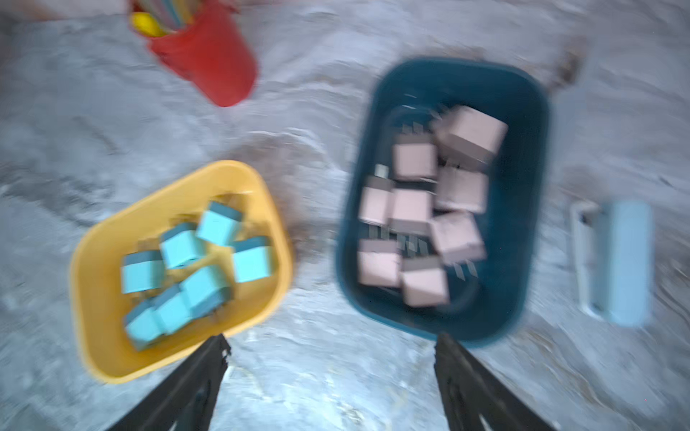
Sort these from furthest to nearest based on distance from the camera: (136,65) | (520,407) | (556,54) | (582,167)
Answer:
(136,65) > (556,54) > (582,167) > (520,407)

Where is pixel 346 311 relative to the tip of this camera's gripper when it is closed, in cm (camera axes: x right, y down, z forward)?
(1.4, 5.7, 18.7)

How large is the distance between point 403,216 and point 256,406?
0.27m

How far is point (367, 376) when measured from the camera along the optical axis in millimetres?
267

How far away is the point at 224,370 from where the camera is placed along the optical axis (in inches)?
3.83

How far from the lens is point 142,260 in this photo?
0.988 ft

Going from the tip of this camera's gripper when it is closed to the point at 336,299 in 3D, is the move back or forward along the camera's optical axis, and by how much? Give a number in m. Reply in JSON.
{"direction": "forward", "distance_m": 0.190}

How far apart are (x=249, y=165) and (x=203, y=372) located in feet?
0.94

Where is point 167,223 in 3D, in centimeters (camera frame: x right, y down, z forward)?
(-22.0, 1.3, 31.9)

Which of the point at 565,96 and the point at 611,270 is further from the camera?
the point at 565,96

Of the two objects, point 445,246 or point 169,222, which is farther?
point 169,222

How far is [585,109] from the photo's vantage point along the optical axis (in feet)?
0.90

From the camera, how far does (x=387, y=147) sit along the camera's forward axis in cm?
29.8

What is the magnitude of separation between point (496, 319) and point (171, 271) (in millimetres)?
375

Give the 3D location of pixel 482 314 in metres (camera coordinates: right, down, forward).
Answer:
(0.147, 0.093, 0.239)

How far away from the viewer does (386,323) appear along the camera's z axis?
22.7cm

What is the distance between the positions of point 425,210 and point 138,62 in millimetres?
508

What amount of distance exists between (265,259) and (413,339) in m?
0.18

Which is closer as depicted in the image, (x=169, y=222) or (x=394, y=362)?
(x=394, y=362)

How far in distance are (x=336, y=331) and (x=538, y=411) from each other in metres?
0.21

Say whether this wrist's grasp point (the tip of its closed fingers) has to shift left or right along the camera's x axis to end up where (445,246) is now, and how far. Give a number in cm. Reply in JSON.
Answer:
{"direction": "right", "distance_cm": 11.2}

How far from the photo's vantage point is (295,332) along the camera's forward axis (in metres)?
0.29

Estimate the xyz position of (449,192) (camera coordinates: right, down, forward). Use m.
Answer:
(0.120, -0.020, 0.250)

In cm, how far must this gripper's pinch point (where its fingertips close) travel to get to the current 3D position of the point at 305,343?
21.3

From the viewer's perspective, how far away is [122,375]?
248 millimetres

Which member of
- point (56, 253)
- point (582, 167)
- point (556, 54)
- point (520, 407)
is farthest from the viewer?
point (56, 253)

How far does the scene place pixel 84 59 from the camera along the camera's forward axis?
42.8 cm
